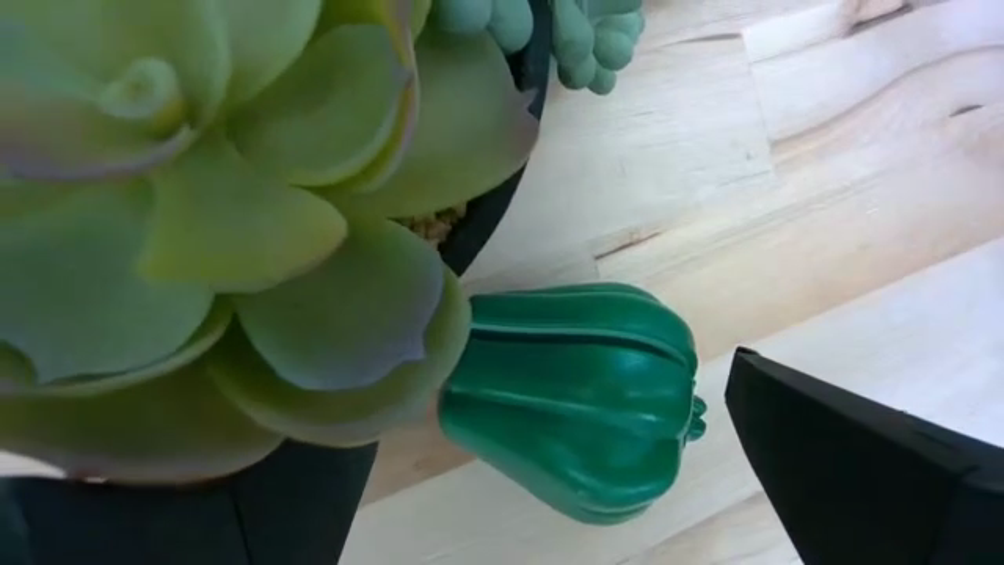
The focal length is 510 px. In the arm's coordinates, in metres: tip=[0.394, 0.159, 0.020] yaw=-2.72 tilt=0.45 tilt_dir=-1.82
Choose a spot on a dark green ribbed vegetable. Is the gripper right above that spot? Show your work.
Dark green ribbed vegetable: at (573, 399)
Spot straight below the gripper: (553, 376)
Gap right in the picture ≈ -0.001 m
Gap up in the picture ≈ -0.002 m
Picture right, in the arm's axes = (cos(yaw), sin(yaw)) = (cos(-2.72), sin(-2.72)) = (-0.912, -0.409)
Picture up, in the arm's axes = (-sin(yaw), cos(yaw)) = (0.409, -0.912)
Move = gap right × picture right + gap up × picture up = -0.001 × (-0.912, -0.409) + (-0.002) × (0.409, -0.912) = (0.000, 0.002) m
New position = tip + move = (0.394, 0.159) + (0.000, 0.002) = (0.394, 0.161) m
Length of the move = √(0.000² + 0.002²) = 0.002 m
Lined up (within 0.02 m)? 0.002 < 0.02, so yes
